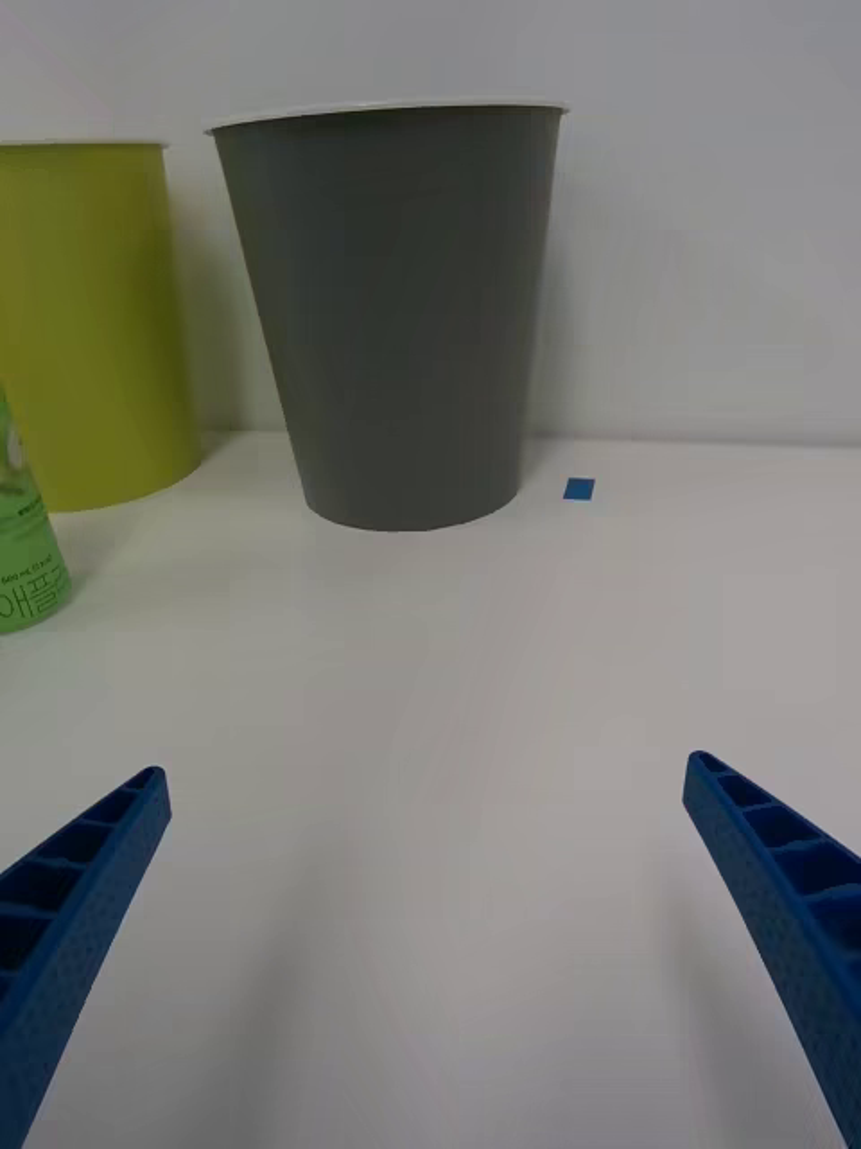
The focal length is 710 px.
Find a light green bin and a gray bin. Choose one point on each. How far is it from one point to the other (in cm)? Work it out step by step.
Light green bin: at (92, 313), depth ≈ 45.1 cm
Gray bin: at (399, 306), depth ≈ 37.8 cm
Offset in the image plane ≈ 20.3 cm
Depth offset = 45.1 − 37.8 = 7.3 cm
Total distance = √(offset in the image plane² + depth offset²) = √(20.3² + 7.3²) = 21.6 cm
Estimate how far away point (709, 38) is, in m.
0.437
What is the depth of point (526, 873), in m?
0.233
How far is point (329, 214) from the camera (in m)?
0.352
